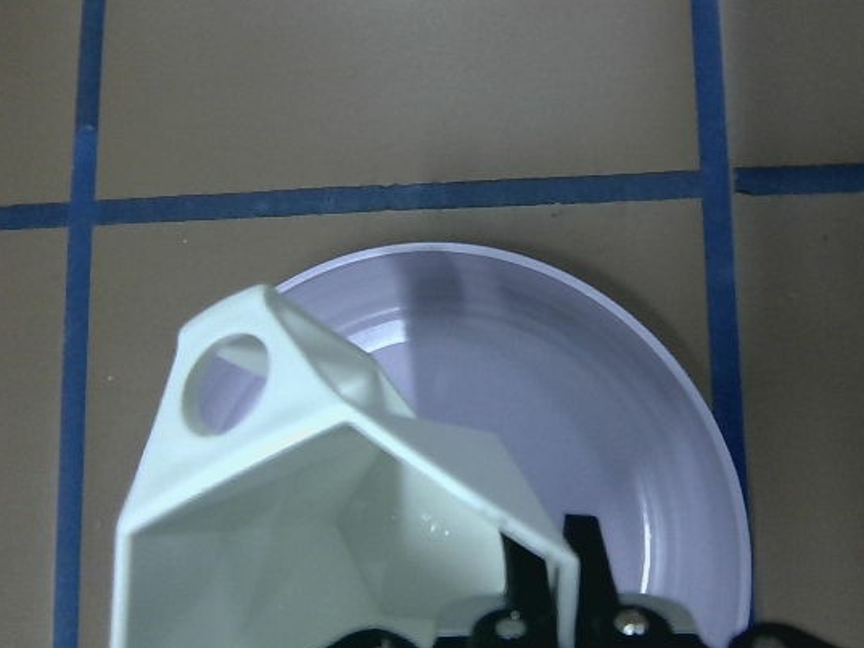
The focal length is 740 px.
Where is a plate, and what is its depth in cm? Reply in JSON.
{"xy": [494, 341], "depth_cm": 25.5}
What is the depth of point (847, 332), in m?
0.250
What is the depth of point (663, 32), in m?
0.268
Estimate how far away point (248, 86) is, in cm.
28.3
